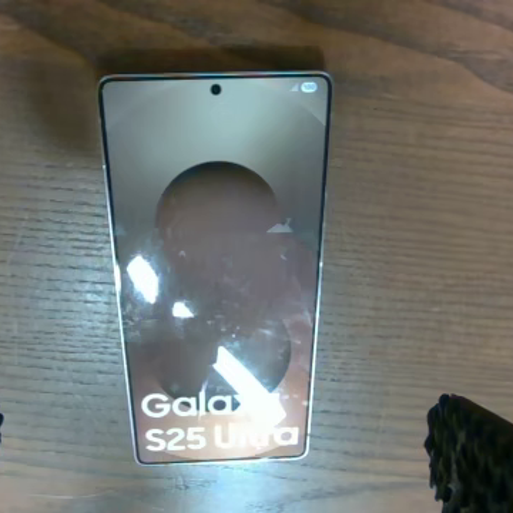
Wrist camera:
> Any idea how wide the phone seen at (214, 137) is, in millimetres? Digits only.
76
